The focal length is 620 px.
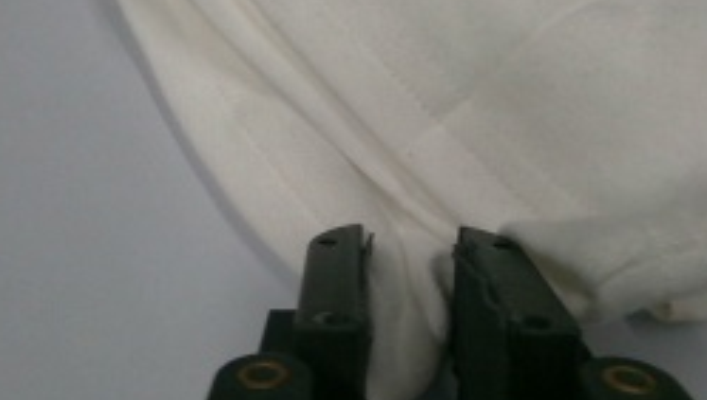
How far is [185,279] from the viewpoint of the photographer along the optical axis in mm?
117

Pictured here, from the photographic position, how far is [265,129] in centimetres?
10.0

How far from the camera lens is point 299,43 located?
0.099 m

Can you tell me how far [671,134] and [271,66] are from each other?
5.9 centimetres

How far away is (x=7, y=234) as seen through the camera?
0.401 feet

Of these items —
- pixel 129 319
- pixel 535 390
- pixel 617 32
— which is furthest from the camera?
pixel 129 319

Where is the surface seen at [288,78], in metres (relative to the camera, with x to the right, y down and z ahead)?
(-0.010, -0.019, 0.099)

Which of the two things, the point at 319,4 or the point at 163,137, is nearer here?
the point at 319,4

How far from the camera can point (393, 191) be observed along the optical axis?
9.1 centimetres

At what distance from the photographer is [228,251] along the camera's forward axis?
118 mm

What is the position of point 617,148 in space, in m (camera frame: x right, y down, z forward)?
(0.034, -0.007, 0.080)

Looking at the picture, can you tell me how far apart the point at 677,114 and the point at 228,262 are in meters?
0.078

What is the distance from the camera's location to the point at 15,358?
0.365 ft

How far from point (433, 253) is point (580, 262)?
0.069 feet

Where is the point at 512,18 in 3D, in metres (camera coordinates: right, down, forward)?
(0.024, -0.027, 0.093)

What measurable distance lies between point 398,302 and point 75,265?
0.224 feet

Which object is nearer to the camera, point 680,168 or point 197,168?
point 680,168

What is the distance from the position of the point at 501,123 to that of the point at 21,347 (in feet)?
0.308

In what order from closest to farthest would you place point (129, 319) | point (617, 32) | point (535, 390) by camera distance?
1. point (535, 390)
2. point (617, 32)
3. point (129, 319)

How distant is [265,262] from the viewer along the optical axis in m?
0.108

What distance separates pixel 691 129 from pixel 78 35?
12.8cm

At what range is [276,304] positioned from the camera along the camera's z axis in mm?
104

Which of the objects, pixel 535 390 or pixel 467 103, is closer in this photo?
pixel 535 390
